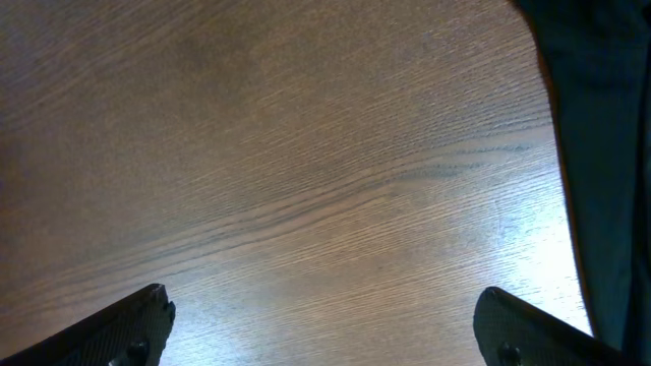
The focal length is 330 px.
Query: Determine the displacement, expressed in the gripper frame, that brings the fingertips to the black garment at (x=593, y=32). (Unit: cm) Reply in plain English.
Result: The black garment is 16.1 cm to the right, 7.1 cm up and 14.5 cm forward.
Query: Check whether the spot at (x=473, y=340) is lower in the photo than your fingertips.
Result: Yes.
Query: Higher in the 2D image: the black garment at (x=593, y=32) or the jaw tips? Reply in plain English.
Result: The black garment at (x=593, y=32) is higher in the 2D image.
